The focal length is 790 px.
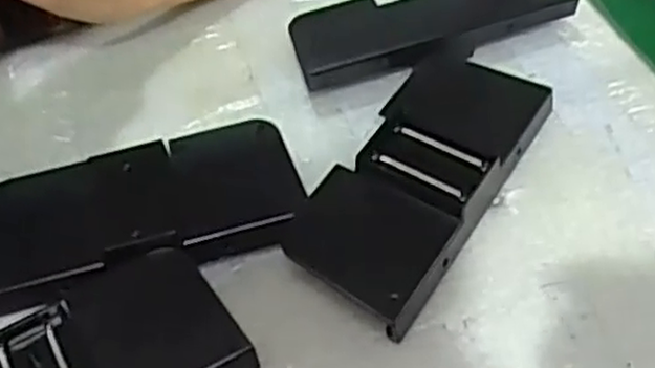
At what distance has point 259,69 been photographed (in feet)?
1.590

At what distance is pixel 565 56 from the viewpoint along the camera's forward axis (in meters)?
0.466

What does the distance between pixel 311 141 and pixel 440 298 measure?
0.123 meters

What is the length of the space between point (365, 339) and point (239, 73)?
0.652 feet

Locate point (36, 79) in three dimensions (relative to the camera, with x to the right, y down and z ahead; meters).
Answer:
(-0.182, -0.066, 0.497)

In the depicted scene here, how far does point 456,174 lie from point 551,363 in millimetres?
98

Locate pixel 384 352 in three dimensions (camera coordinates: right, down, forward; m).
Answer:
(0.025, 0.076, 0.356)

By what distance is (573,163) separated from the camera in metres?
0.413

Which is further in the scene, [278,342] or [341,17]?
[341,17]

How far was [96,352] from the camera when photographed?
342 millimetres

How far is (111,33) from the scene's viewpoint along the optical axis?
0.526 meters

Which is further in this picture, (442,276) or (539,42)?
(539,42)

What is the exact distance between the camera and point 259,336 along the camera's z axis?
36.0 cm

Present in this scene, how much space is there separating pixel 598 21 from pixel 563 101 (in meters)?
0.076

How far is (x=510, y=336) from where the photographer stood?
0.355 meters

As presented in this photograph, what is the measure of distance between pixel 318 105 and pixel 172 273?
142mm

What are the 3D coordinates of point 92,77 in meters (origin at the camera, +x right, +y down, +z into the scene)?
(-0.146, -0.066, 0.492)

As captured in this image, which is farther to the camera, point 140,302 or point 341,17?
point 341,17

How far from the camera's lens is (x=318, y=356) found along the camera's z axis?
357 millimetres

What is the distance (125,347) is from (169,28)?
0.247m

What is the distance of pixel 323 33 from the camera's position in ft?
1.587
